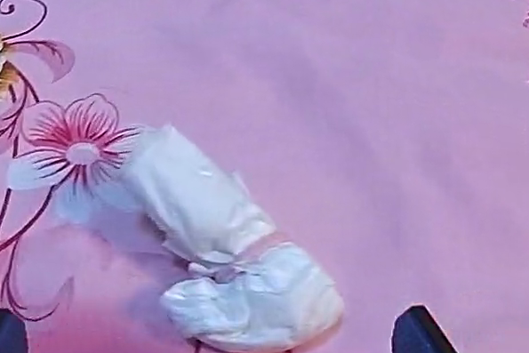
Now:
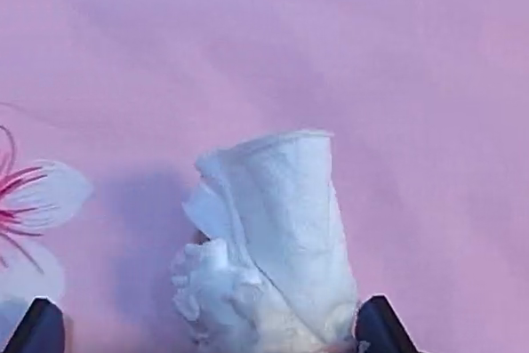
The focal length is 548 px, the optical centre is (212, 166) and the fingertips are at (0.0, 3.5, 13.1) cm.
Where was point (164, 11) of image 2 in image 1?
[214, 31]
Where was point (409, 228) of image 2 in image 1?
[375, 170]
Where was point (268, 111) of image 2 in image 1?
[282, 97]
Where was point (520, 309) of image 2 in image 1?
[458, 231]
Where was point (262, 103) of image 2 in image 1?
[278, 92]
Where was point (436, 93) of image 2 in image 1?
[404, 86]
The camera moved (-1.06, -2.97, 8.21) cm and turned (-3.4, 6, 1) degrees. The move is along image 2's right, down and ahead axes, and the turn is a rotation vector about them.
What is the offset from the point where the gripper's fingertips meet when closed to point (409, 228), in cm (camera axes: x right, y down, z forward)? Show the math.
Match in image 1: (375, 170)
Lens distortion: small
With the camera's turn undone = (375, 170) rotated by (3.4, -6, -1) degrees = (314, 135)
Parallax in x = 314 − 409 = -95 px
Pixels from centre = 314 − 212 = 102 px
Depth = (focal length × move right − pixels from centre × move ahead) ÷ parallax = (548 × (-1.06) − 102 × 8.21) ÷ (-95) = (-580.88 − 837.42) ÷ (-95) = -1418.3 ÷ (-95) = 14.9 cm
Right of the camera ≈ 5.6 cm
Down from the camera ≈ 1.8 cm
From the fingertips = (right, down, depth) − fingertips = (5.6, 1.8, 14.9) − (0.0, 3.5, 13.1) = (5.6, -1.7, 1.8) cm
Between the fingers? no
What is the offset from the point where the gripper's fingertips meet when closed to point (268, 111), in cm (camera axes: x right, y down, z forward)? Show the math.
Match in image 1: (282, 97)
Lens distortion: small
With the camera's turn undone = (282, 97) rotated by (3.4, -6, -1) degrees = (223, 64)
Parallax in y = 64 − 111 = -47 px
Pixels from centre = 64 − 166 = -102 px
Depth = (focal length × move down − pixels from centre × move ahead) ÷ parallax = (548 × (-2.97) − (-102) × 8.21) ÷ (-47) = (-1627.56 − (-837.42)) ÷ (-47) = -790.14 ÷ (-47) = 16.8 cm
Right of the camera = (x − centre x) × depth ÷ focal length = (268 − 212) × 16.8 ÷ 548 = 1.7 cm
Down from the camera = (y − centre y) × depth ÷ focal length = (111 − 166) × 16.8 ÷ 548 = -1.7 cm
From the fingertips = (right, down, depth) − fingertips = (1.7, -1.7, 16.8) − (0.0, 3.5, 13.1) = (1.7, -5.2, 3.7) cm
Between the fingers? no
